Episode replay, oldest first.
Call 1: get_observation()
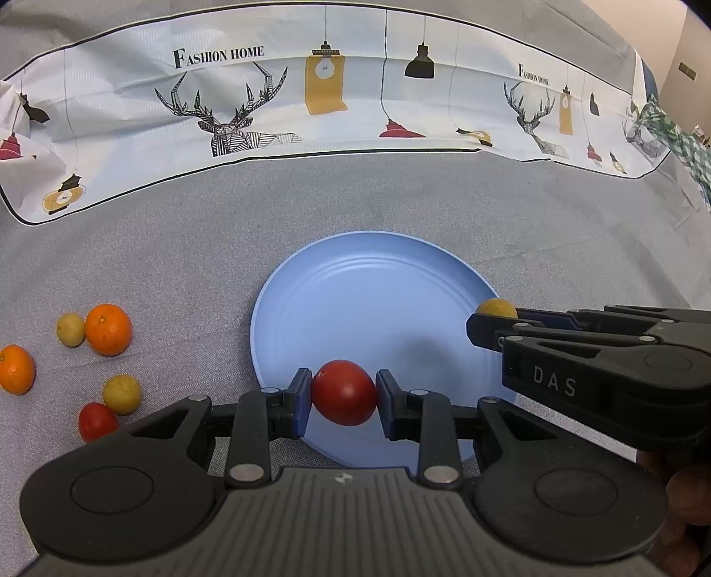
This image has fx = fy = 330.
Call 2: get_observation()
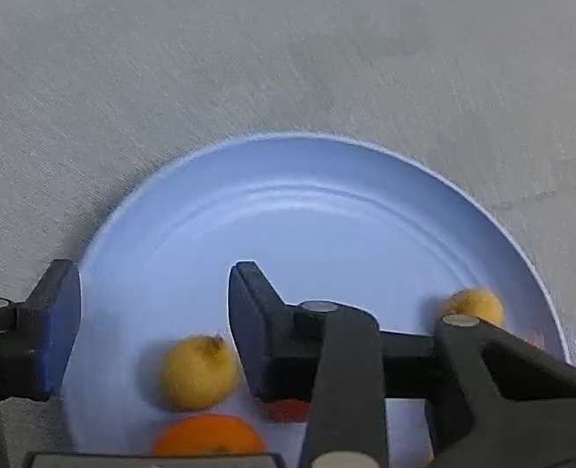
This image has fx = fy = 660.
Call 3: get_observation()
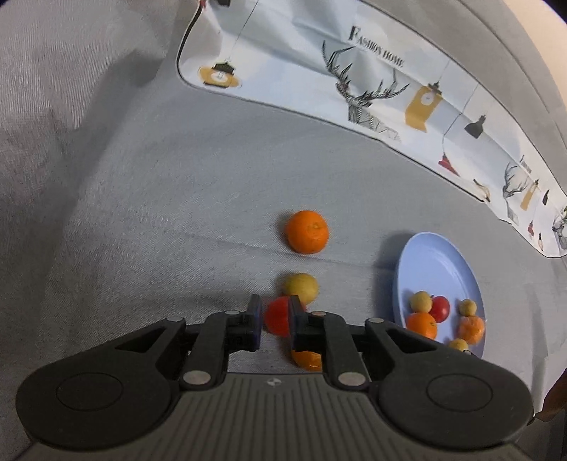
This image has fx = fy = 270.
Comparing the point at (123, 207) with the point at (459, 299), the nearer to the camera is the point at (123, 207).
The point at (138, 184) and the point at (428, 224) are 37 cm apart.
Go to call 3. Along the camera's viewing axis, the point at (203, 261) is 20 cm out.
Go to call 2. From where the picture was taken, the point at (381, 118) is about 32 cm away.
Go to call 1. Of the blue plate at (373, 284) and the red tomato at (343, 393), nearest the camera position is the red tomato.
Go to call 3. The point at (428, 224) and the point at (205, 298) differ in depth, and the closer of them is the point at (205, 298).
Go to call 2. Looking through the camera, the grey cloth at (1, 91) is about 26 cm away.
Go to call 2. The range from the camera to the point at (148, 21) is 31 cm.
